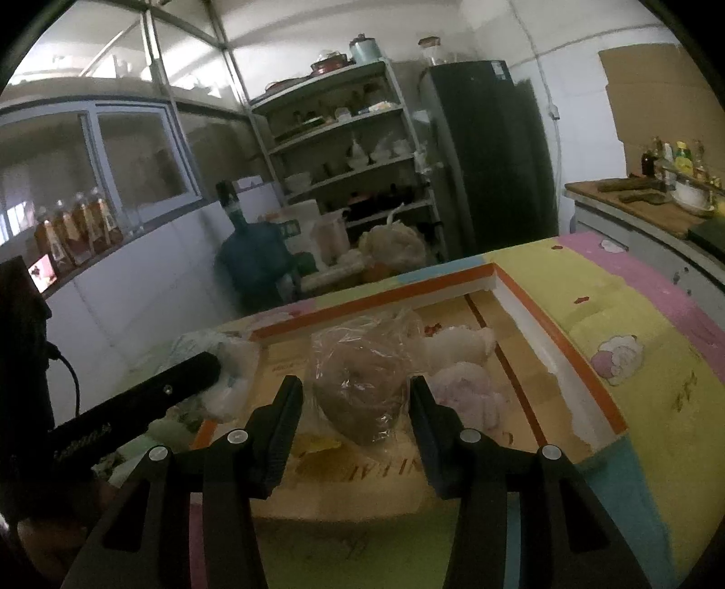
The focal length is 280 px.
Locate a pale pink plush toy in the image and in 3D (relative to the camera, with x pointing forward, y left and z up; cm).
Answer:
(467, 394), at (15.1, -6.5, -5.0)

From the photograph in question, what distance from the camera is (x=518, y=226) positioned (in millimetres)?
1629

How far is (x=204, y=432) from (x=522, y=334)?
0.960 ft

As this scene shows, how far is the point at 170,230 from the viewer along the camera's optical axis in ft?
2.441

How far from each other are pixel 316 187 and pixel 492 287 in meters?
1.881

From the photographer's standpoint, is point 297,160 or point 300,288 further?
point 297,160

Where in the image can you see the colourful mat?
(657, 363)

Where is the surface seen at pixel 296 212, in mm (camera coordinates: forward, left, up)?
(1243, 284, 458)

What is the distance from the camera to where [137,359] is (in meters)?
0.532

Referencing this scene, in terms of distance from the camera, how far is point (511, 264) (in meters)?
0.328

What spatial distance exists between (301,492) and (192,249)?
93.8 centimetres

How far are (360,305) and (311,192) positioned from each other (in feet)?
6.030

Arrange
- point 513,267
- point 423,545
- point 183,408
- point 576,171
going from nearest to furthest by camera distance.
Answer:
point 423,545 < point 183,408 < point 513,267 < point 576,171

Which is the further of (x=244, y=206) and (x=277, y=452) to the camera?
(x=244, y=206)

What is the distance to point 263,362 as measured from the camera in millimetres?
319

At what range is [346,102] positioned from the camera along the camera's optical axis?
1.678m

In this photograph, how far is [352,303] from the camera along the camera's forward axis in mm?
310

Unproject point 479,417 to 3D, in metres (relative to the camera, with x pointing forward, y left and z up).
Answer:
(0.140, -0.070, -0.061)

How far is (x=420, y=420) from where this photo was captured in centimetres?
9.1
